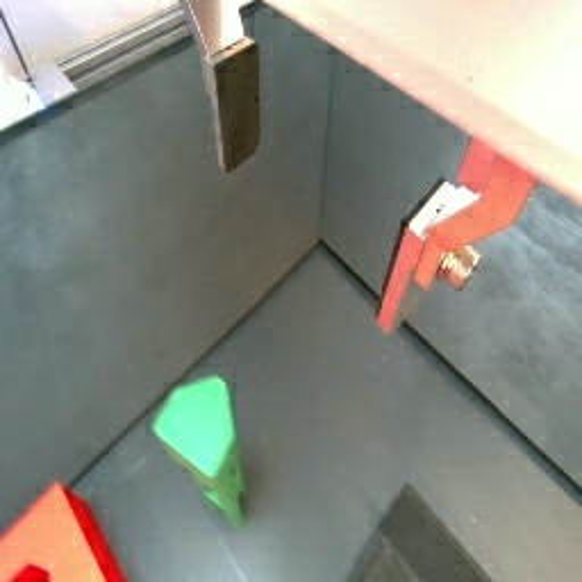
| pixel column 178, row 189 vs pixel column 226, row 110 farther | pixel column 178, row 189 |
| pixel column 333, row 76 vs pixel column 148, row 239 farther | pixel column 333, row 76 |
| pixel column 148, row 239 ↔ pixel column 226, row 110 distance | 238 millimetres |
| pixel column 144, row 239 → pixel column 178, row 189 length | 50 millimetres |
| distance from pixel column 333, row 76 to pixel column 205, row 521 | 394 millimetres |
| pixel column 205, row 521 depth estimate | 307 millimetres |
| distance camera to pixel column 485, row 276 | 349 millimetres |
